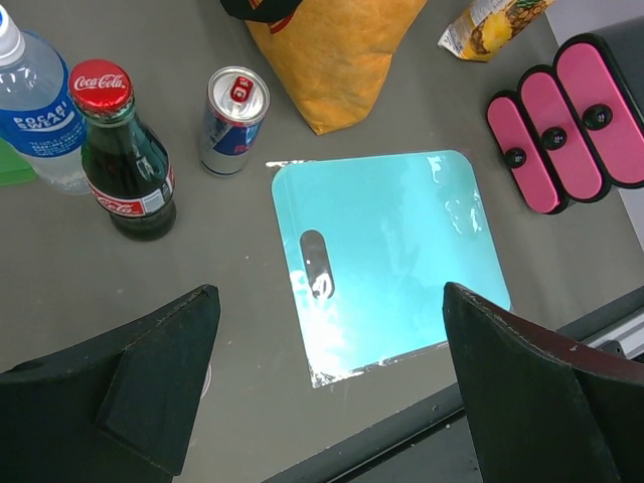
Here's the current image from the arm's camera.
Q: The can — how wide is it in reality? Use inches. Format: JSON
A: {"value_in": 2.0}
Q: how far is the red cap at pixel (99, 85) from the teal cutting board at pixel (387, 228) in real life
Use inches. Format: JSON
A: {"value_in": 14.8}
